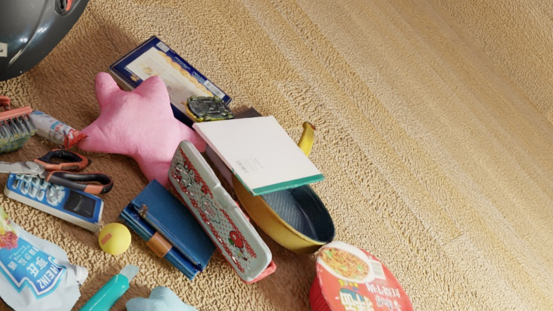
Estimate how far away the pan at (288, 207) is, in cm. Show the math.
Endpoints: (306, 122), (301, 254)
Real size ≈ 22.4 cm
Size in pixels = √((306 - 301)² + (254 - 122)²) = 132 px
Focal length ≈ 650 px
Distance from the camera = focal length · real size / size in pixels = 650 · 22.4 / 132 = 110.3 cm
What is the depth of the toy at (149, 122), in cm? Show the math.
Endpoints: (95, 94), (206, 144)
Real size ≈ 18.0 cm
Size in pixels = √((206 - 95)² + (144 - 94)²) = 122 px
Distance from the camera = focal length · real size / size in pixels = 650 · 18.0 / 122 = 95.9 cm
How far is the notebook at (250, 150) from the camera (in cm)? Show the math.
Endpoints: (193, 126), (324, 177)
Real size ≈ 22.2 cm
Size in pixels = √((324 - 193)² + (177 - 126)²) = 141 px
Distance from the camera = focal length · real size / size in pixels = 650 · 22.2 / 141 = 102.3 cm
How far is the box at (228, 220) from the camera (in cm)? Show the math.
Endpoints: (174, 153), (264, 276)
Real size ≈ 21.0 cm
Size in pixels = √((264 - 174)² + (276 - 153)²) = 152 px
Distance from the camera = focal length · real size / size in pixels = 650 · 21.0 / 152 = 89.8 cm
